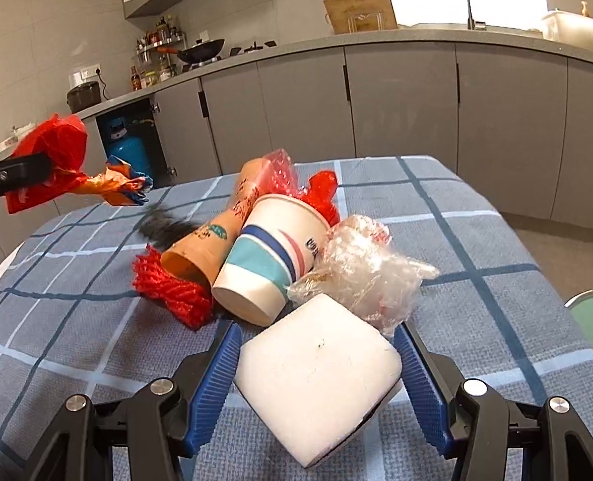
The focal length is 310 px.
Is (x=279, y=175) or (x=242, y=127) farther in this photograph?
(x=242, y=127)

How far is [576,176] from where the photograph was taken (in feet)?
2.571

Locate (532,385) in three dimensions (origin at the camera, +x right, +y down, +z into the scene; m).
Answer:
(0.141, 0.087, 0.132)

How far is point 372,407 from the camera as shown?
0.305 ft

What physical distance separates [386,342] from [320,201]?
0.188m

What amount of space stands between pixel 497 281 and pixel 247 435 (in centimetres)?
21.8

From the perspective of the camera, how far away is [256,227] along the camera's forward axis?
9.11 inches

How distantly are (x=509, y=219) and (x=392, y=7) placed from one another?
1.141 metres

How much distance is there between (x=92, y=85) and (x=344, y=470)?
6.980 ft

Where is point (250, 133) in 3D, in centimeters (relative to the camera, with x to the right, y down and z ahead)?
(-23.1, -53.0, 147.1)

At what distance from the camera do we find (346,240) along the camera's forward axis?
0.638 feet

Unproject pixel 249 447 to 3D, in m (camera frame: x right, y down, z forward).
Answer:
(-0.028, 0.116, 0.145)

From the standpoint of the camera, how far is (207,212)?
418 mm

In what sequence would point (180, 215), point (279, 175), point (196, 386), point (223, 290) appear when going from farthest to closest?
1. point (180, 215)
2. point (279, 175)
3. point (223, 290)
4. point (196, 386)

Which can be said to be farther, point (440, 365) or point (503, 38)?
point (503, 38)

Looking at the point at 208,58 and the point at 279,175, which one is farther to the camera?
the point at 208,58

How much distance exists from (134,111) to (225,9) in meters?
0.939

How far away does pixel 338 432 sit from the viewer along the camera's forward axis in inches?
3.38

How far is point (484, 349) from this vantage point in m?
0.167

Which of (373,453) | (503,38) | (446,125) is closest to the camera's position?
(373,453)

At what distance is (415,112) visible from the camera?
102.9 cm

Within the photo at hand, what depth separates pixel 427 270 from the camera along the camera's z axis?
0.214 meters

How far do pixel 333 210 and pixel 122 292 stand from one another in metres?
0.238
